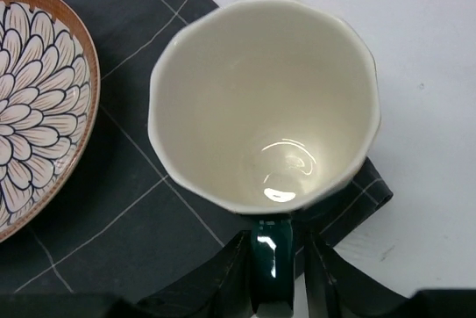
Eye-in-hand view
Cropping slivers off the image's upper edge, which object is lost sooner, the dark green handle or the cup?
=> the cup
Sweeping your gaze down the frame from its upper edge, which would you notice first, the dark green handle or the cup?
=> the cup
